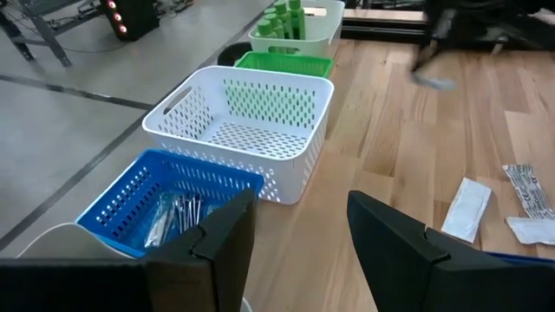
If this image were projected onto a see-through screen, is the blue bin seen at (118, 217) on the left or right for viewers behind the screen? right
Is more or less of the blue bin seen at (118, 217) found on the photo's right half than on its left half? less
